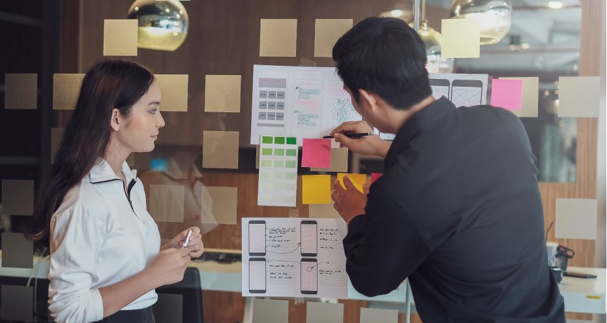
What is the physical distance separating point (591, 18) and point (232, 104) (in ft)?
4.16

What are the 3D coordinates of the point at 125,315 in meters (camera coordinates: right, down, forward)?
(-0.49, 0.42, 1.54)

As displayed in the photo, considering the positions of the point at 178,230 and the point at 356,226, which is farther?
the point at 178,230

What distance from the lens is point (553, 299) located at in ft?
4.32

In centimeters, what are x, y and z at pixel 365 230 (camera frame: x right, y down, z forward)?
(14, 16, 126)

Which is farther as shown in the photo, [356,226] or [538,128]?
[538,128]

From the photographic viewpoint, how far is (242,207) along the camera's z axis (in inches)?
78.8

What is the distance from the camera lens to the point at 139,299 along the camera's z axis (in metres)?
1.58

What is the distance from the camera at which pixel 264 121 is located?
1.96 m

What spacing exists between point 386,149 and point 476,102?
1.24 ft

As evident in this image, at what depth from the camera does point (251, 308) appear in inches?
79.4

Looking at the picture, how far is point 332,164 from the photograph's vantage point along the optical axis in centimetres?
195

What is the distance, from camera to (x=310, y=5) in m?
1.96

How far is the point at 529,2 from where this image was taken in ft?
6.24

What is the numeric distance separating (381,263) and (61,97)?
4.85ft

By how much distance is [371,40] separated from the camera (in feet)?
4.11

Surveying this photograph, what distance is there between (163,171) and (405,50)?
113 cm

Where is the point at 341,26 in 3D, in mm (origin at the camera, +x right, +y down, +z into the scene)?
(132, -472, 1943)

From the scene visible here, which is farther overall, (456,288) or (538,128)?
(538,128)

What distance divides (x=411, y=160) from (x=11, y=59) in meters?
1.75

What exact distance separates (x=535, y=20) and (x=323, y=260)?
1.10 meters
